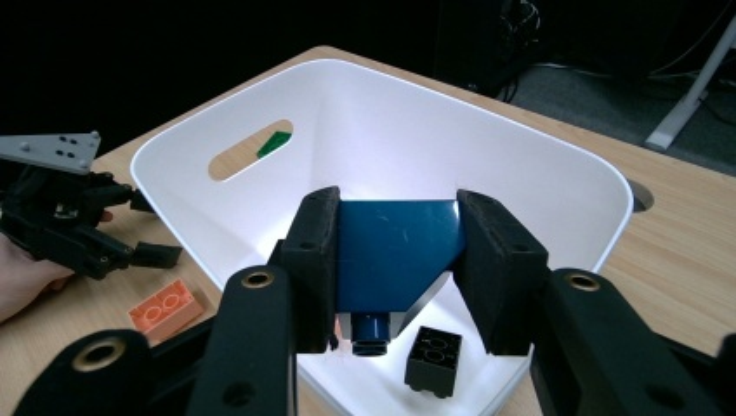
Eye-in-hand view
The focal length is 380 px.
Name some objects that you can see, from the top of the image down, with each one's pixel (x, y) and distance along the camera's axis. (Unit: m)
- white plastic bin: [370, 134], 0.331 m
- orange lego brick: [174, 305], 0.310 m

